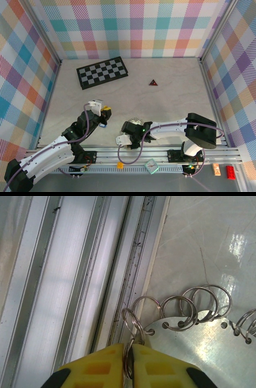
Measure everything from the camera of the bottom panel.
**Question:** What is the depth value of the grooved aluminium rail seen at column 78, row 275 in cm? Digits only.
**Answer:** 10.3

**Question:** How far does the camera sit from the point at column 72, row 324 in cm? Digits only.
**Answer:** 10.3

**Question:** Distance between the grooved aluminium rail seen at column 78, row 275 and the point at column 72, row 324 please
Answer in cm. Digits only.
**Answer:** 3.2

